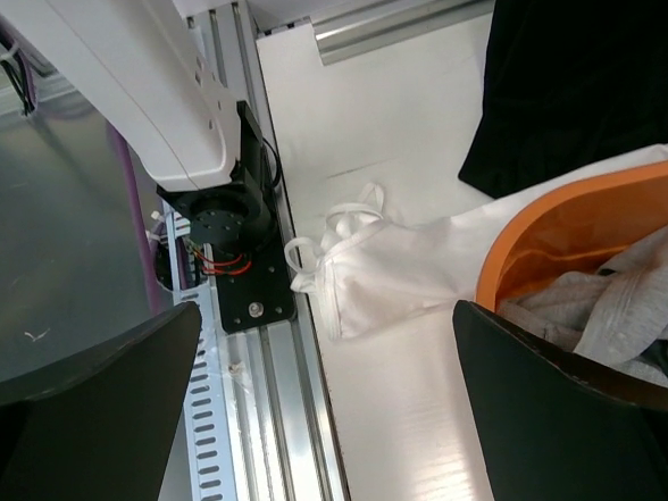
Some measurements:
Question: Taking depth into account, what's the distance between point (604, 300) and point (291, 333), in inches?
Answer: It comes to 9.8 inches.

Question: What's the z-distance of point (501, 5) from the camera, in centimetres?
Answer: Its depth is about 37.4 centimetres.

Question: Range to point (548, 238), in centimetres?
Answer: I'd say 26.8 centimetres.

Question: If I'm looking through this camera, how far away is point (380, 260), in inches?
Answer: 13.4 inches or so.

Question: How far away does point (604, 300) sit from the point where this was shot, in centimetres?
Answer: Roughly 23.6 centimetres from the viewpoint.

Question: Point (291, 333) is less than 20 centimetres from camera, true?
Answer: no

